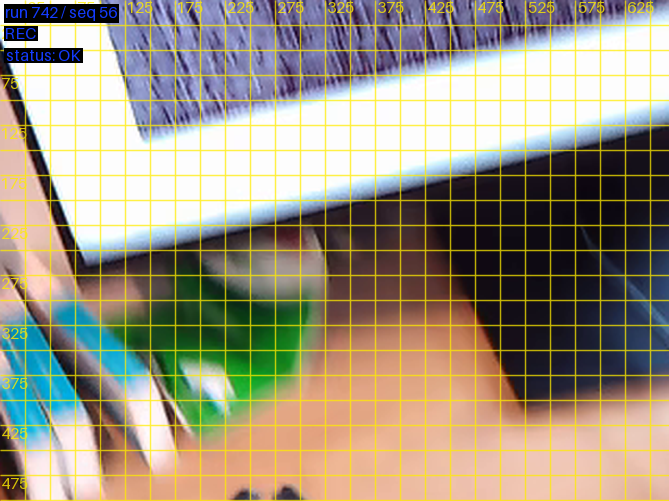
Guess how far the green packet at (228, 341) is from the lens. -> 20.5 in from the camera.
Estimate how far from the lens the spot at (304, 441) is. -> Depth: 18.4 in.
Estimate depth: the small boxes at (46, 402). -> Roughly 17.3 in from the viewpoint.
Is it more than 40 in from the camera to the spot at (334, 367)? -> No
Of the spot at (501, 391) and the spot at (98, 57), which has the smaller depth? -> Pretty sure it's the spot at (98, 57).
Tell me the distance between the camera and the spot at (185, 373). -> About 19.4 in from the camera.
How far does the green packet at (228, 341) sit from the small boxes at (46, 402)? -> About 4.5 in.
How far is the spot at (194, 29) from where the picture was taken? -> About 14.5 in.
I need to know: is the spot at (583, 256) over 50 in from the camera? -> No
